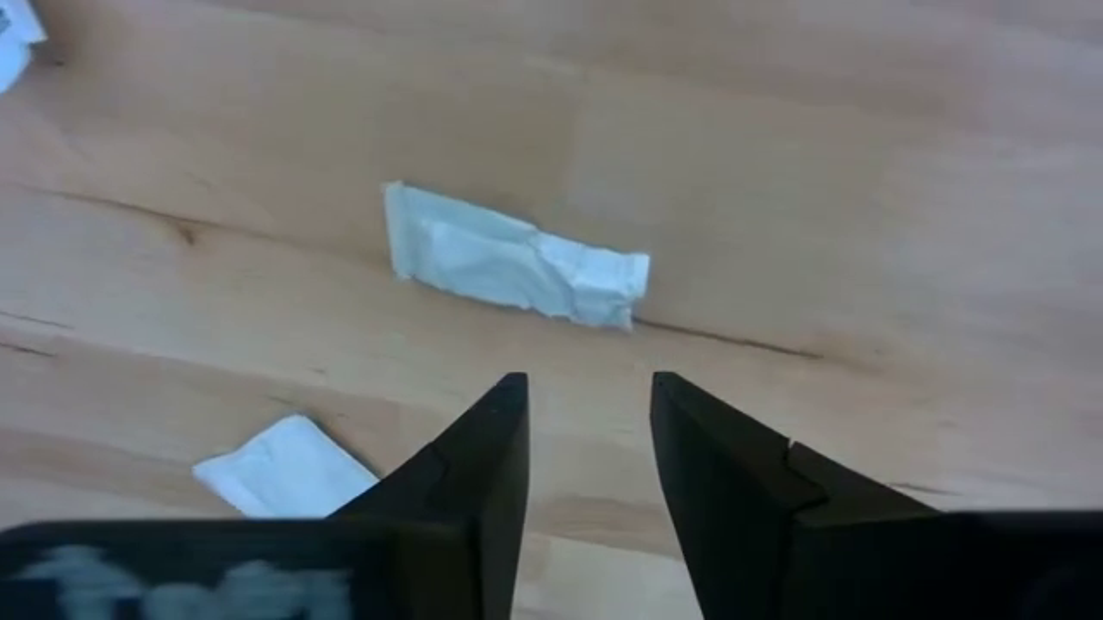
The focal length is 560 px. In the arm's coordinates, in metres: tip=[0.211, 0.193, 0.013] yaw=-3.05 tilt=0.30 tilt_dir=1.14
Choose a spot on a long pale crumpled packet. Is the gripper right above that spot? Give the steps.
Long pale crumpled packet: at (516, 267)
Going straight down, the gripper lands at: (609, 332)
Offset right in the picture ≈ -0.021 m
Offset up in the picture ≈ 0.017 m
Picture right, in the arm's axes = (cos(yaw), sin(yaw)) = (cos(-3.05), sin(-3.05)) = (-0.996, -0.091)
Picture up, in the arm's axes = (-sin(yaw), cos(yaw)) = (0.091, -0.996)
Move = offset right * picture right + offset up * picture up = -0.021 * (-0.996, -0.091) + 0.017 * (0.091, -0.996) = (0.022, -0.015) m
Target = tip + move = (0.211, 0.193) + (0.022, -0.015) = (0.233, 0.178) m
Length of the move = sqrt(0.022^2 + (-0.015)^2) = 0.027 m
Lined up (within 0.02 m)? 0.027 >= 0.02, so no
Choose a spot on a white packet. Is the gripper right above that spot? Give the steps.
White packet: at (283, 465)
Going straight down, the gripper lands at: (609, 332)
Offset right in the picture ≈ -0.096 m
Offset up in the picture ≈ -0.061 m
Picture right, in the arm's axes = (cos(yaw), sin(yaw)) = (cos(-3.05), sin(-3.05)) = (-0.996, -0.091)
Picture up, in the arm's axes = (-sin(yaw), cos(yaw)) = (0.091, -0.996)
Move = offset right * picture right + offset up * picture up = -0.096 * (-0.996, -0.091) + (-0.061) * (0.091, -0.996) = (0.090, 0.069) m
Target = tip + move = (0.211, 0.193) + (0.090, 0.069) = (0.301, 0.262) m
Length of the move = sqrt(0.090^2 + 0.069^2) = 0.113 m
Lined up (within 0.02 m)? 0.113 >= 0.02, so no
